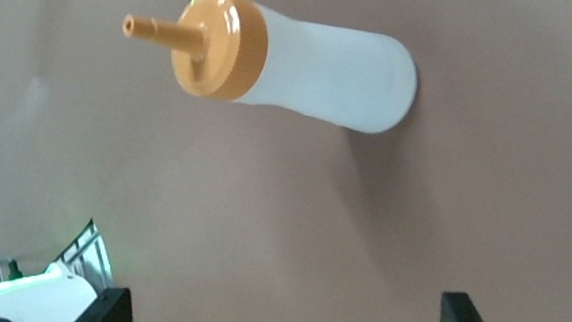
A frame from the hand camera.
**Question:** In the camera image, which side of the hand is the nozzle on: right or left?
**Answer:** Left

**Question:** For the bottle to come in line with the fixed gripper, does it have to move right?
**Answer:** Yes

